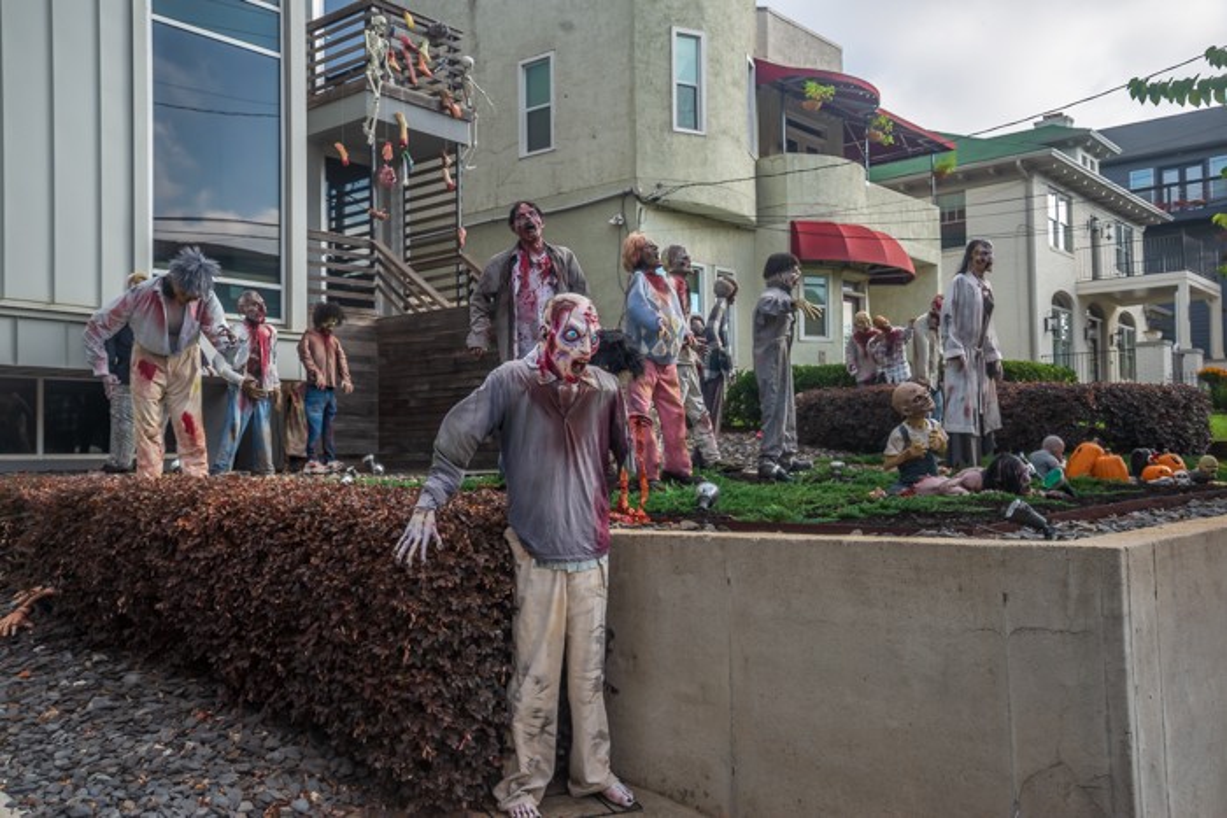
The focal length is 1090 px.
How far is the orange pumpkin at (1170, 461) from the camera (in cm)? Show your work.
Edge pixels: (1153, 456), (1187, 468)
True size ≈ 31.7 cm
Size in the image = √((1187 − 1153)² + (468 − 456)²) = 36 px
Depth = focal length × true size / size in the image = 1090 × 31.7 / 36 = 959.8 cm
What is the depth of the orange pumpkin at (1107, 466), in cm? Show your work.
Edge pixels: (1090, 472), (1129, 472)
True size ≈ 31.8 cm
Size in the image = 1129 − 1090 = 39 px
Depth = focal length × true size / size in the image = 1090 × 31.8 / 39 = 888.8 cm
